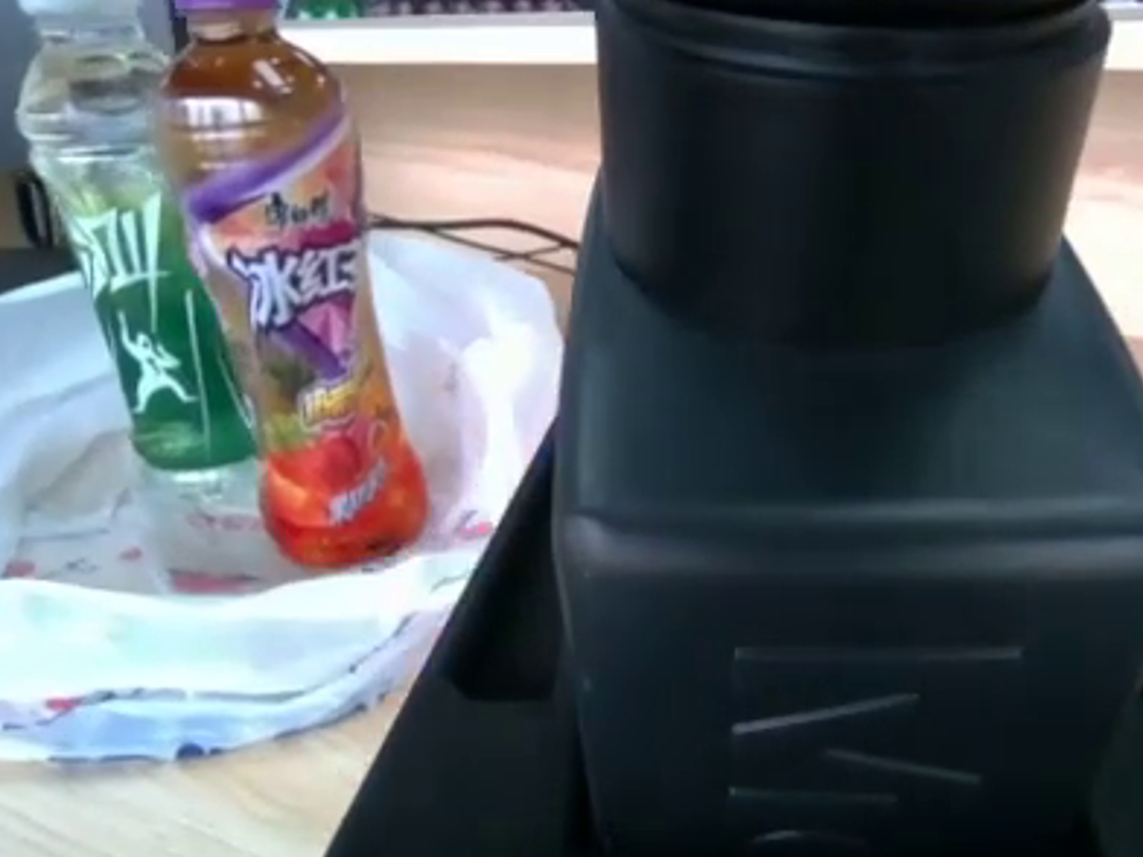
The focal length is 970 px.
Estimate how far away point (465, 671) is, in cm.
8.4
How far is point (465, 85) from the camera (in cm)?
63.9
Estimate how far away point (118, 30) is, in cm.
36.0
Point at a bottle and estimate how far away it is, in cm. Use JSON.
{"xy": [260, 150], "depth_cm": 30.4}
